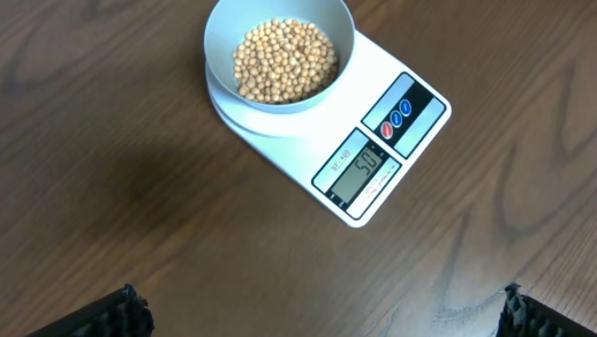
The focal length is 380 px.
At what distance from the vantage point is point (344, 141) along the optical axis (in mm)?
341

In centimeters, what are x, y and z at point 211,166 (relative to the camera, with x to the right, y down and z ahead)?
(-8.3, -0.1, 36.7)

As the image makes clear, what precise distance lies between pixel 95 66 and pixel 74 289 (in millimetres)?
221

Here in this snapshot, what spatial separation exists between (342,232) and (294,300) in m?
0.074

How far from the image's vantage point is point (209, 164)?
14.48 inches

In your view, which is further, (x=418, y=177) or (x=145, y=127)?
(x=145, y=127)

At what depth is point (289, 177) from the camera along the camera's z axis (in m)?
0.346

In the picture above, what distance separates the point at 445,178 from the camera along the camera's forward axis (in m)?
0.349

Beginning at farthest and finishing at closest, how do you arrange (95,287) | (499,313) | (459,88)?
(459,88), (95,287), (499,313)

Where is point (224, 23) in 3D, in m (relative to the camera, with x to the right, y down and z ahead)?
(-0.061, -0.121, 0.322)

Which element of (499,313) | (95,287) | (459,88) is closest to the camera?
(499,313)

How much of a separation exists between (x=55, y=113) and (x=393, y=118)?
334 mm

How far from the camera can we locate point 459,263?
32.8cm

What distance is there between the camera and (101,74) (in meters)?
0.401

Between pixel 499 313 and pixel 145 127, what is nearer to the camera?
pixel 499 313

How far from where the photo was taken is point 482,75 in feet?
1.226

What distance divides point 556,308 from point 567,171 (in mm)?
130

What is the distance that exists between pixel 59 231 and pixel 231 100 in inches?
7.99

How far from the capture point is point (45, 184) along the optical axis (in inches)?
14.71

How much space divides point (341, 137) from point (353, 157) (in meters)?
0.021

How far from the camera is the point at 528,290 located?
1.042ft

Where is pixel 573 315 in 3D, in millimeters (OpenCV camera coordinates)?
(245, 131, 309)
